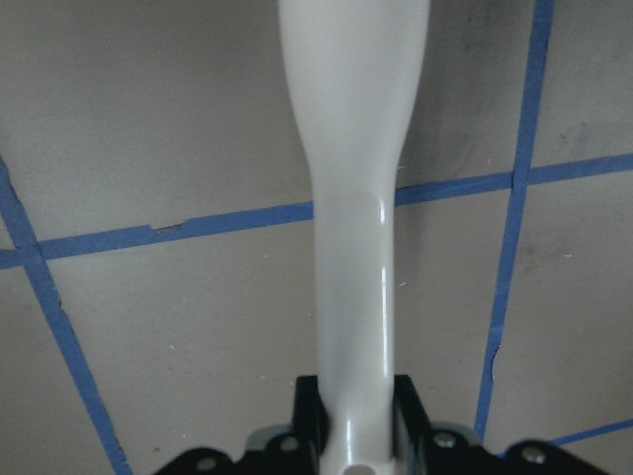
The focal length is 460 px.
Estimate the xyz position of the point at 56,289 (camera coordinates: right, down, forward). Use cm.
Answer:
(-12.5, 2.4, 21.9)

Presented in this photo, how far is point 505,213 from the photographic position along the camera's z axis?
9.97 inches

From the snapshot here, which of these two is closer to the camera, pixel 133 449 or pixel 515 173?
pixel 515 173

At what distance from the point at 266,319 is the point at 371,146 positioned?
0.490ft

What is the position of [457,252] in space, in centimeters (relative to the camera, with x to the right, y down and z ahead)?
(7.9, 0.8, 25.9)

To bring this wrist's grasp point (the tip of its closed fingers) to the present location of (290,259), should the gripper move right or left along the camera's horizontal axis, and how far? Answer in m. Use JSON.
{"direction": "left", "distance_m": 0.026}

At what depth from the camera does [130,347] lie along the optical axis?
243 millimetres

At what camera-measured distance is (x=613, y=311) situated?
310 millimetres

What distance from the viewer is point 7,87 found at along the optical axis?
0.577ft

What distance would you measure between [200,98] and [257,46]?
32 millimetres

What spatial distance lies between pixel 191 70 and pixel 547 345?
281mm

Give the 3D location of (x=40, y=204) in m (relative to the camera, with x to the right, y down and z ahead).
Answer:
(-0.121, -0.015, 0.199)

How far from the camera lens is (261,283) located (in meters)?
0.241

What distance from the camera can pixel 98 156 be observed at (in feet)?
0.639

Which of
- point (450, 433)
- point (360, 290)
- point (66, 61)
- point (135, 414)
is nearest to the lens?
point (450, 433)

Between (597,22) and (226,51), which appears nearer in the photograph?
(226,51)

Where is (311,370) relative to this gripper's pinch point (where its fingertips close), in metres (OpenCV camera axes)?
(-0.016, 0.022, 0.118)

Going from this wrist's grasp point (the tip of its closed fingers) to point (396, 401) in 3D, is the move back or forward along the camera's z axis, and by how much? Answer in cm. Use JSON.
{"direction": "back", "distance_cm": 1.8}

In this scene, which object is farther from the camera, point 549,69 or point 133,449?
point 133,449

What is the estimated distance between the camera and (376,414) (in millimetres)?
141

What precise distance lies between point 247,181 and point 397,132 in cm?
9.9

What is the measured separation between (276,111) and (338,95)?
0.272ft

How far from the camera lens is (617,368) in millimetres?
342

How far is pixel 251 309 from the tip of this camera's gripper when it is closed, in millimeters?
102

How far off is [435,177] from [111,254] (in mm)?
163

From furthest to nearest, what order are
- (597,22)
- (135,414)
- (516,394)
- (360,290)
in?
(516,394)
(135,414)
(597,22)
(360,290)

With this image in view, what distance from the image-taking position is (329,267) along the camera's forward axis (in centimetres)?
13.6
